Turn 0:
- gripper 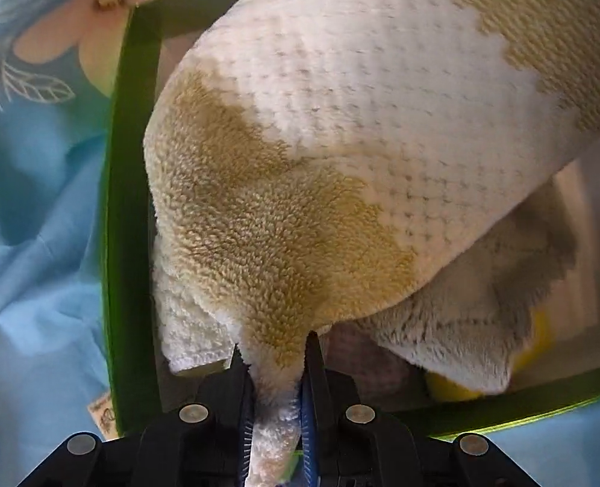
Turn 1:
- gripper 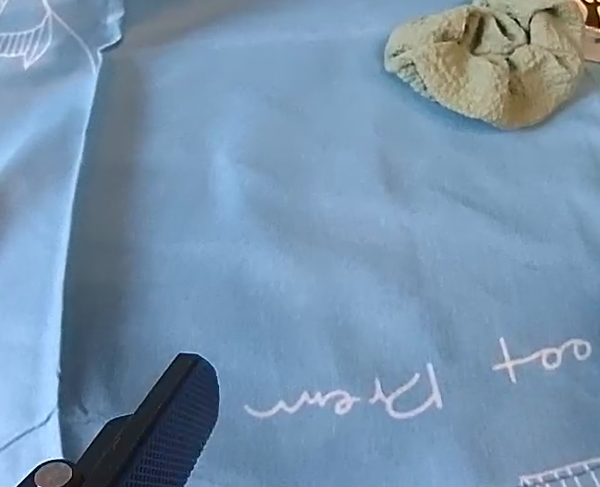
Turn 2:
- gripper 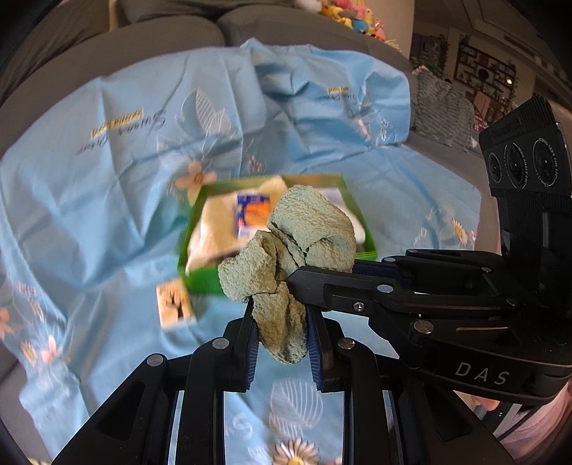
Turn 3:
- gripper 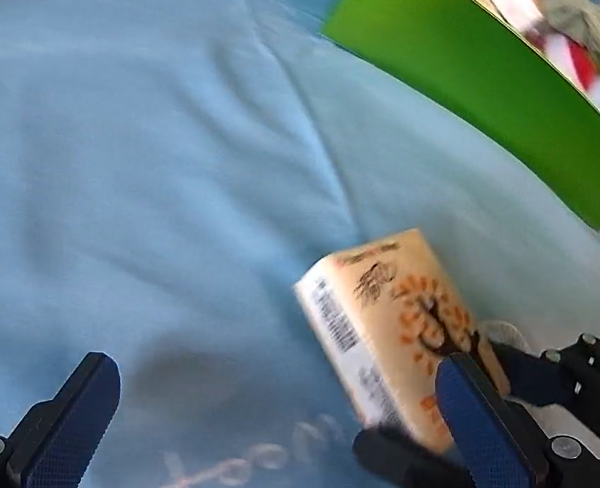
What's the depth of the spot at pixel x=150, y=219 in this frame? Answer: Around 14.6 cm.
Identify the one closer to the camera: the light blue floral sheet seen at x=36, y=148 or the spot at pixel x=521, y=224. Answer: The light blue floral sheet seen at x=36, y=148.
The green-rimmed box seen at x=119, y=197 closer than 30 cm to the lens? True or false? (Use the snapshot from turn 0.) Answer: True.
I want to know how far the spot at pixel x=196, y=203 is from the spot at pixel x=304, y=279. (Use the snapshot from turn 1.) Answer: Around 5.6 cm.
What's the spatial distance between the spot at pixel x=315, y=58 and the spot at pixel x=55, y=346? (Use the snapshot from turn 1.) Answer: Around 18.1 cm.
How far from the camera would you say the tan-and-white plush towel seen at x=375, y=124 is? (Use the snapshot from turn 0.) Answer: Around 9.8 cm.
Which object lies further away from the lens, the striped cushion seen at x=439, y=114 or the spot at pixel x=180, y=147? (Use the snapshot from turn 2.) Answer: The striped cushion seen at x=439, y=114.
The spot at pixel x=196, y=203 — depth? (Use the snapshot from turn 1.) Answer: Around 22.8 cm.
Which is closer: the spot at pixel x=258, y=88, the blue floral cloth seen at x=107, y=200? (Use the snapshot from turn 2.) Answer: The blue floral cloth seen at x=107, y=200.
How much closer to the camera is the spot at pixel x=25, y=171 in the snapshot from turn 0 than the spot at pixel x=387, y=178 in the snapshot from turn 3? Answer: 5.3 cm.
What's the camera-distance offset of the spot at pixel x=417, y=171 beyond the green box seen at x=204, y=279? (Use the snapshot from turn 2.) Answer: Around 29.4 cm.
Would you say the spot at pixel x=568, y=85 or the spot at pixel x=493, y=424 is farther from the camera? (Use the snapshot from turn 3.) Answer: The spot at pixel x=568, y=85.
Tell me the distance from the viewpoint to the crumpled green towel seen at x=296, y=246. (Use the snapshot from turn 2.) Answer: Around 11.1 cm.
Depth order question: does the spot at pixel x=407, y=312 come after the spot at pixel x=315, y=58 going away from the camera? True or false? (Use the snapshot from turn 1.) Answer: False.
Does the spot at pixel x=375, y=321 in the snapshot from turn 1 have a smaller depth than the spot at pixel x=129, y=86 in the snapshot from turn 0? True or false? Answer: False.
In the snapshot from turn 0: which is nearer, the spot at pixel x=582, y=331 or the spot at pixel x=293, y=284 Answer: The spot at pixel x=293, y=284.
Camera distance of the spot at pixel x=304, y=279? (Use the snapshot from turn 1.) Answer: Around 21.0 cm.
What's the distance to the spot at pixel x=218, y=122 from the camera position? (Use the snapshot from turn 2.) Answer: Around 34.1 cm.
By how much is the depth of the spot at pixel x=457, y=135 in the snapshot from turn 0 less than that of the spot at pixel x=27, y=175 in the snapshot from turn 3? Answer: 3.6 cm.
